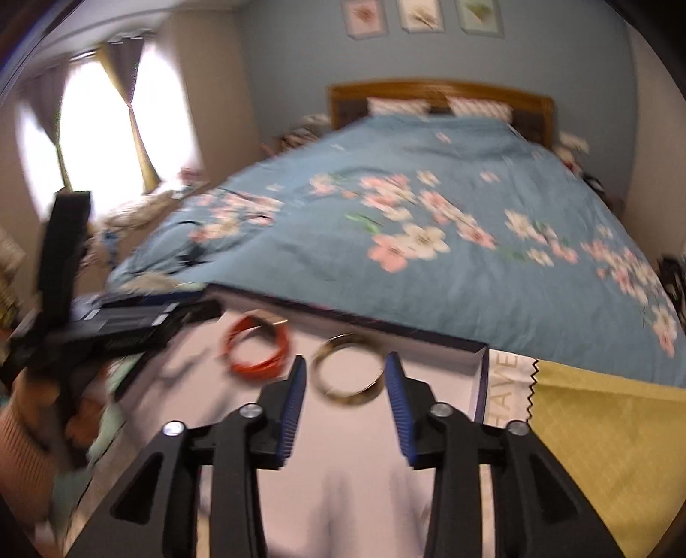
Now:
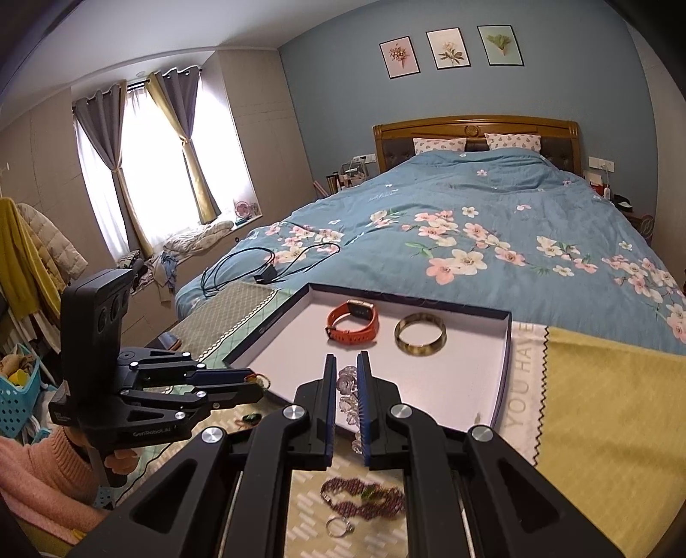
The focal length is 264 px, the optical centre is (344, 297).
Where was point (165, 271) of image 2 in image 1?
[106, 250]
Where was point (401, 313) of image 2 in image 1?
[325, 331]
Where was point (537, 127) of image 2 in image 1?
[508, 97]
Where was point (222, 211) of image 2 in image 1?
[165, 180]
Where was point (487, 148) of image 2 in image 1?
[452, 116]
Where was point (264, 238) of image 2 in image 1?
[196, 209]
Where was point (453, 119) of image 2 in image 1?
[417, 83]
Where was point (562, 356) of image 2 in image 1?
[552, 405]
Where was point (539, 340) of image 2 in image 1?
[524, 381]
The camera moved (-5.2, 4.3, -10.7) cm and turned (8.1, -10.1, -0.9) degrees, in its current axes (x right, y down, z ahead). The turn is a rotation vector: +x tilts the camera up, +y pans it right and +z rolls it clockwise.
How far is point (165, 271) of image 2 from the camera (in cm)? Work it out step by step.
Same point in image 1: (106, 250)
Lens distortion: too large to triangulate
Depth by eye ≈ 174.6 cm
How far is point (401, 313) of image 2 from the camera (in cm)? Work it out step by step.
Same point in image 1: (325, 331)
Lens distortion: small
Corrected for the turn = (325, 331) rotated by (-8.1, 10.1, 0.9) degrees = (371, 370)
Parallax in y = 370 − 313 = 57 px
Pixels from centre = 370 − 297 = 73 px
Depth = (focal length × move down − pixels from centre × move ahead) ÷ parallax = (264 × 4.3 − 73 × (-10.7)) ÷ 57 = (1135.2 − (-781.1)) ÷ 57 = 1916.3 ÷ 57 = 33.6 cm
